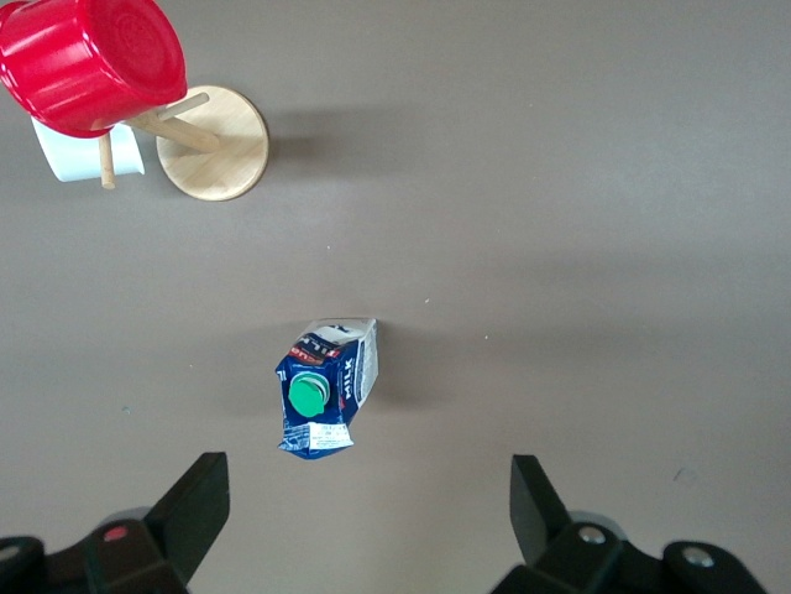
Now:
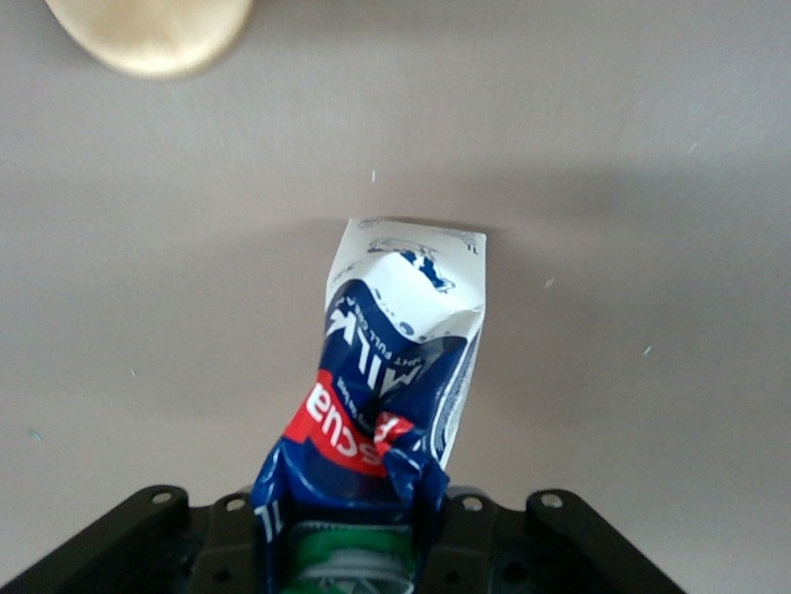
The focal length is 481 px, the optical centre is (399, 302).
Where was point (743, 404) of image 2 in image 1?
[546, 367]
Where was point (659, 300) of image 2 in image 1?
[488, 308]
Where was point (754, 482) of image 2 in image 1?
[562, 417]
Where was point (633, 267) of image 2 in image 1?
[471, 290]
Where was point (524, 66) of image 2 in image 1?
[401, 190]
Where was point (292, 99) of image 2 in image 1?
[285, 210]
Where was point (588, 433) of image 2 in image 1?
[461, 390]
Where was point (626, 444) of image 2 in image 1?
[483, 397]
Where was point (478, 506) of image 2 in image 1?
on the gripper
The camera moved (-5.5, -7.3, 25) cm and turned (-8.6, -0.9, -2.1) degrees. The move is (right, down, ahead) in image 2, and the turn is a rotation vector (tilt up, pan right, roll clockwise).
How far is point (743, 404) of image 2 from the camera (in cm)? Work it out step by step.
In image 1: (546, 367)
Lens distortion: small
With the camera's turn undone = (546, 367) rotated by (8.6, 0.9, 2.1) degrees = (552, 300)
Parallax in x = 552 - 743 = -191 px
Pixels from centre = 552 - 399 = 153 px
Depth = (focal length * move right - pixels from centre * move ahead) / parallax = (481 * (-5.5) - 153 * 25) / (-191) = (-2645.5 - 3825) / (-191) = -6470.5 / (-191) = 33.9 cm
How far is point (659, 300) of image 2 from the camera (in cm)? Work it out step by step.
In image 1: (488, 308)
Lens distortion: small
With the camera's turn undone = (488, 308) rotated by (8.6, 0.9, 2.1) degrees = (498, 239)
Parallax in x = 498 - 659 = -161 px
Pixels from centre = 498 - 399 = 99 px
Depth = (focal length * move right - pixels from centre * move ahead) / parallax = (481 * (-5.5) - 99 * 25) / (-161) = (-2645.5 - 2475) / (-161) = -5120.5 / (-161) = 31.8 cm
